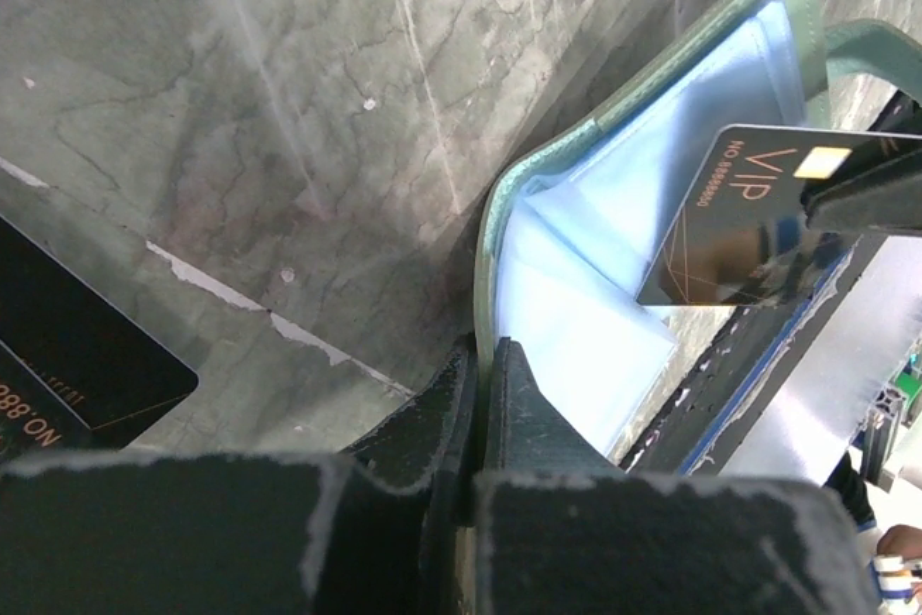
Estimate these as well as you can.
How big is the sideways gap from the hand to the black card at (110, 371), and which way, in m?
0.06 to the left

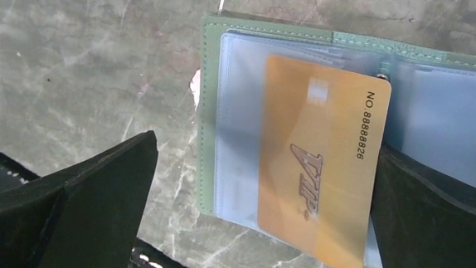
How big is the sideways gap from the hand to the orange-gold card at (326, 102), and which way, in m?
0.03 to the right

